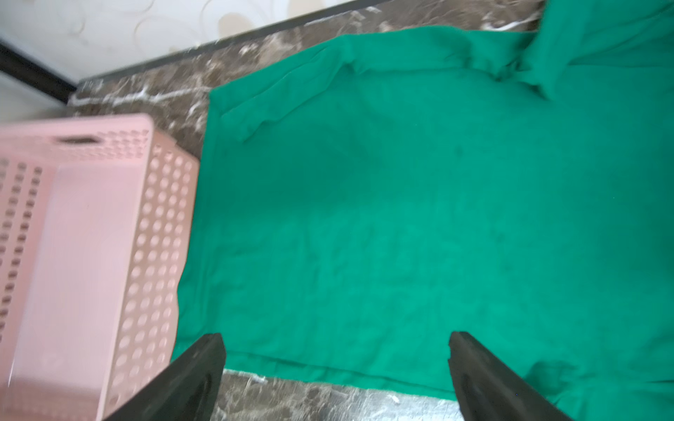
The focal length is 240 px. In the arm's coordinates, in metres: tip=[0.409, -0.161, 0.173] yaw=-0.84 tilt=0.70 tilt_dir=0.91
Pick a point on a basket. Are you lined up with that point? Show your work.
Basket: pixel (156, 218)
Where the gripper would land if it went straight down: (356, 296)
Error right in the image ≈ -0.206 m
Error up in the image ≈ 0.074 m
Image right, in the arm's axes = (cos(yaw), sin(yaw)) = (cos(-0.84), sin(-0.84)) = (0.667, -0.745)
Image up, in the arm's axes = (-sin(yaw), cos(yaw)) = (0.745, 0.667)
Move = error right * image right + error up * image up = -0.206 * (0.667, -0.745) + 0.074 * (0.745, 0.667) = (-0.082, 0.203) m
Target = tip + move = (0.409, -0.161) + (-0.082, 0.203) = (0.327, 0.042) m
Distance to move = sqrt((-0.082)^2 + 0.203^2) = 0.219 m
Lined up (within 0.02 m)? 0.219 >= 0.02, so no
